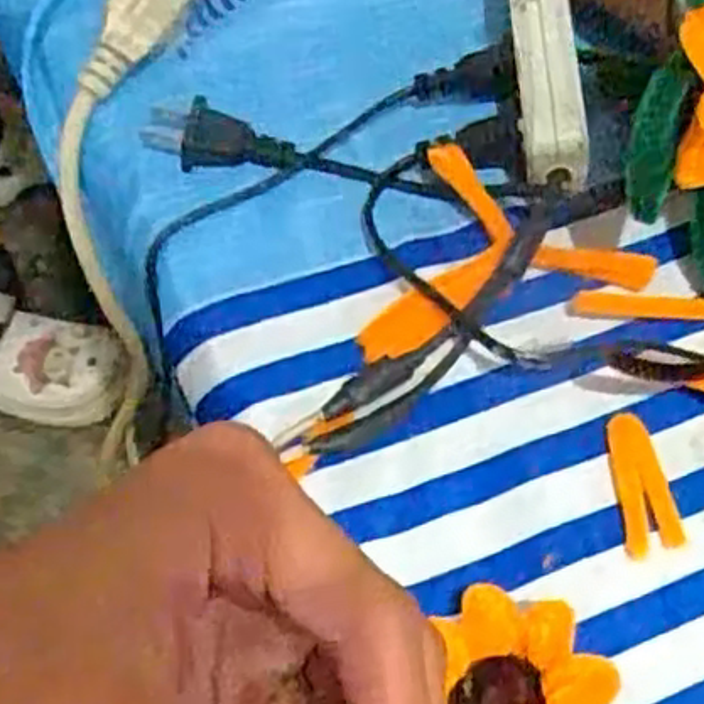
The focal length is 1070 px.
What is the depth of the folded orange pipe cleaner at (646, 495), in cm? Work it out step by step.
Opposite edges: (630, 414), (664, 550)
Physical span ~ 4.6 cm
Span in the image = sqrt((664 - 630)**2 + (550 - 414)**2) = 140 px
Distance = focal length * physical span / span in the image = 1070 * 4.6 / 140 = 35.2 cm
